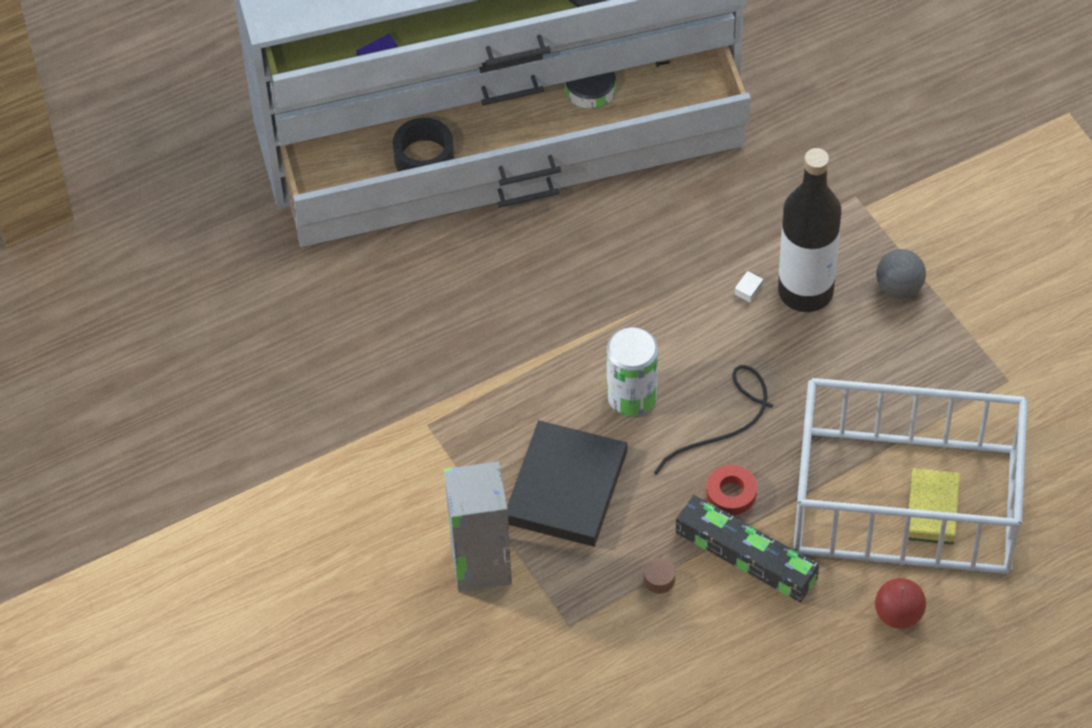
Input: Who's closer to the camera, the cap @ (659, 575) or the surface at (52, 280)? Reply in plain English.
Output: Out of the cap @ (659, 575) and the surface at (52, 280), closest to the camera is the cap @ (659, 575).
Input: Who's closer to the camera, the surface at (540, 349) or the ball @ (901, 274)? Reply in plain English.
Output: Out of the surface at (540, 349) and the ball @ (901, 274), closest to the camera is the ball @ (901, 274).
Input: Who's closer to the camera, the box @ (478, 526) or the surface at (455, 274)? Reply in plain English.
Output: Out of the box @ (478, 526) and the surface at (455, 274), closest to the camera is the box @ (478, 526).
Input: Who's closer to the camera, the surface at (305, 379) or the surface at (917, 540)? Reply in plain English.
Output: Out of the surface at (305, 379) and the surface at (917, 540), closest to the camera is the surface at (917, 540).
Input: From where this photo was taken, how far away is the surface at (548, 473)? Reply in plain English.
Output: The estimated depth of the surface at (548, 473) from the camera is 426 cm.
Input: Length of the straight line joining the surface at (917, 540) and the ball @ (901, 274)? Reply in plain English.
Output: Between the surface at (917, 540) and the ball @ (901, 274), the distance is 38 cm.
